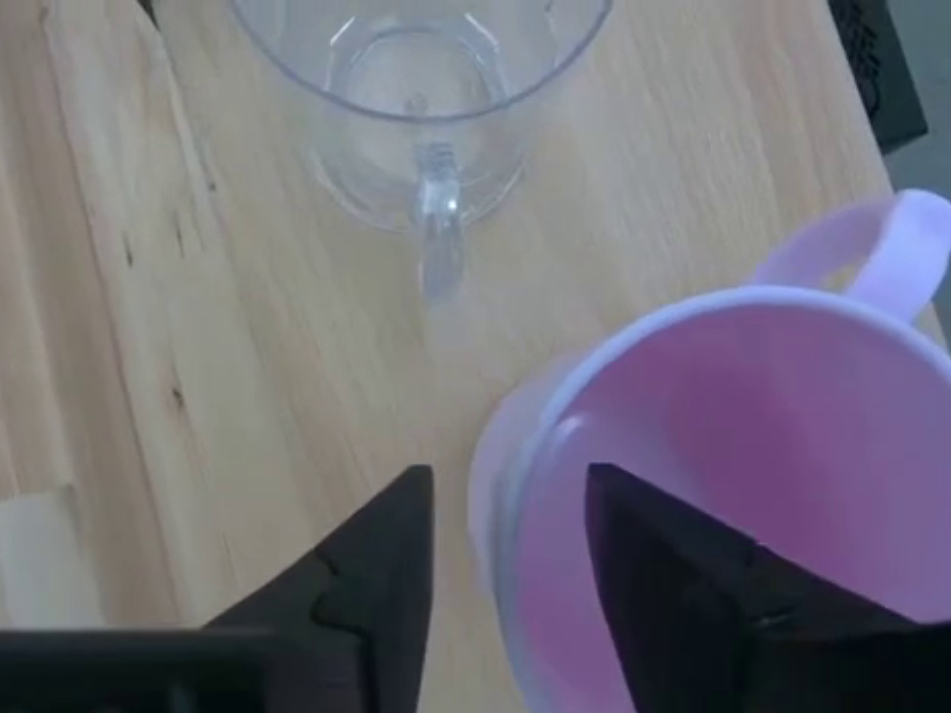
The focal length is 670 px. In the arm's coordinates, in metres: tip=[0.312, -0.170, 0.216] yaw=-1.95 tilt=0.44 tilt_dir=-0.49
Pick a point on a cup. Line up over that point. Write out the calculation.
Cup: pixel (424, 74)
Spot straight below the gripper: (466, 462)
Offset right in the image ≈ -0.012 m
Offset up in the image ≈ 0.109 m
Image right, in the arm's axes = (cos(yaw), sin(yaw)) = (cos(-1.95), sin(-1.95)) = (-0.370, -0.929)
Image up, in the arm's axes = (-sin(yaw), cos(yaw)) = (0.929, -0.370)
Move = offset right · image right + offset up · image up = -0.012 · (-0.370, -0.929) + 0.109 · (0.929, -0.370) = (0.106, -0.029) m
New position = tip + move = (0.312, -0.170) + (0.106, -0.029) = (0.418, -0.199) m
Length of the move = √(0.106² + (-0.029)²) = 0.110 m
Lined up before moving (within 0.02 m)? 0.110 ≥ 0.02, so no
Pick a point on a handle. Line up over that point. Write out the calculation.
Handle: pixel (436, 216)
Spot straight below the gripper: (466, 462)
Offset right in the image ≈ -0.009 m
Offset up in the image ≈ 0.068 m
Image right, in the arm's axes = (cos(yaw), sin(yaw)) = (cos(-1.95), sin(-1.95)) = (-0.370, -0.929)
Image up, in the arm's axes = (-sin(yaw), cos(yaw)) = (0.929, -0.370)
Move = offset right · image right + offset up · image up = -0.009 · (-0.370, -0.929) + 0.068 · (0.929, -0.370) = (0.067, -0.017) m
New position = tip + move = (0.312, -0.170) + (0.067, -0.017) = (0.379, -0.187) m
Length of the move = √(0.067² + (-0.017)²) = 0.069 m
Lined up before moving (within 0.02 m)? 0.069 ≥ 0.02, so no
